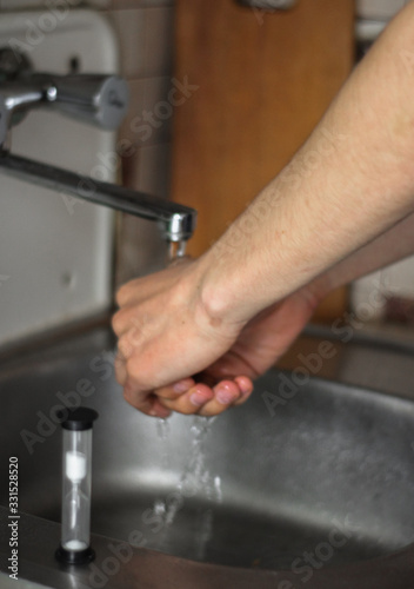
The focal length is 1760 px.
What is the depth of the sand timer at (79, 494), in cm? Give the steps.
Edge pixels: (78, 407), (75, 565)
Actual size ~ 10.3 cm
Size in the image = sqrt((78 - 75)**2 + (565 - 407)**2) = 158 px
Depth = focal length * actual size / size in the image = 1760 * 10.3 / 158 = 114.7 cm
